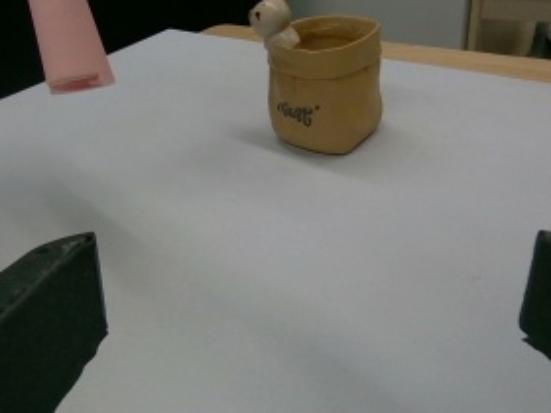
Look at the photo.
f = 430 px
**Question:** depth of the point at (435, 115)
In millimeters, please. A rough figure will do.
**Answer:** The point at (435, 115) sits about 331 mm away.

**Question:** If you measured from the camera, would the point at (327, 292) or the point at (187, 126) be closer?
**Answer:** Looks like the point at (327, 292).

**Question:** I'd like to know the distance between the point at (187, 126) and the point at (95, 225). In millimeters, please. A rough figure will do.
**Answer:** Looks like 137 mm.

**Question:** Along the viewing direction, how far away is the point at (95, 225) in millimeters? A rough figure will do.
**Answer:** It's 293 mm away.

**Question:** ok so the point at (14, 229) and the point at (148, 278), which one is further away from the camera in this shot
**Answer:** The point at (14, 229), I'd say.

